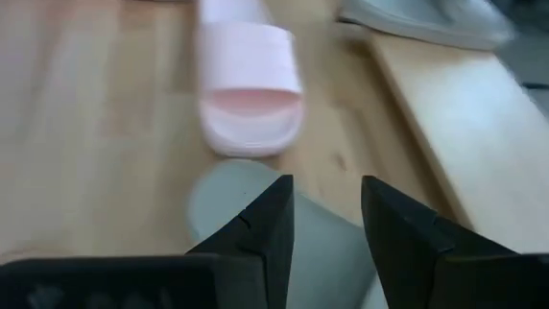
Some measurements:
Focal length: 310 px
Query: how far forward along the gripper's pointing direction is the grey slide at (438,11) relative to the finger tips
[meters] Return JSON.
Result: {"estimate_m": 0.332}
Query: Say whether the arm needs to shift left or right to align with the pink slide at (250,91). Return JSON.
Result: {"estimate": "left"}
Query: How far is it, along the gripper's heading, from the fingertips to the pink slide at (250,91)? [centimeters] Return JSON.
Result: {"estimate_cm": 17.4}
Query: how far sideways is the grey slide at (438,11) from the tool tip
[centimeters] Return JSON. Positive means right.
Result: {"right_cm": 15.9}
